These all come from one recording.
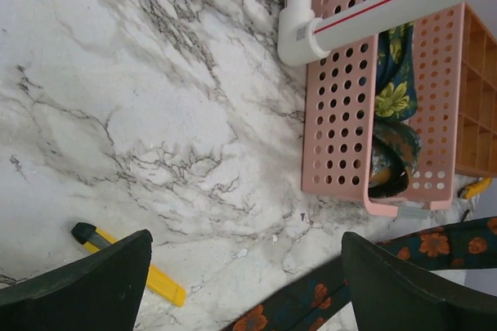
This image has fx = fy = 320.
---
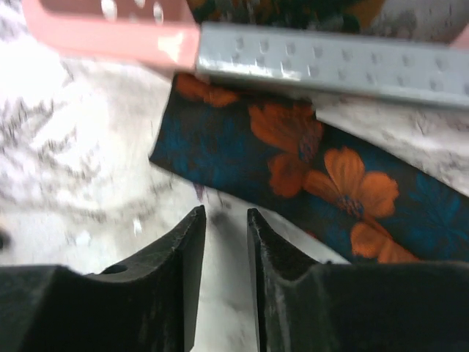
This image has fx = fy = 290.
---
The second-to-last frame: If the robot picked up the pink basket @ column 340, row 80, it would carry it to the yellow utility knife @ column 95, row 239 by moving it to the left in the frame.
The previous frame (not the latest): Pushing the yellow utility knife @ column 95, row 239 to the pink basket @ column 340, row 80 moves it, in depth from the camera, farther
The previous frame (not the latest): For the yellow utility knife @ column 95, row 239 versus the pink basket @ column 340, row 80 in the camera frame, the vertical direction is down.
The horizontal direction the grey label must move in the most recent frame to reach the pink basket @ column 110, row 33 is left.
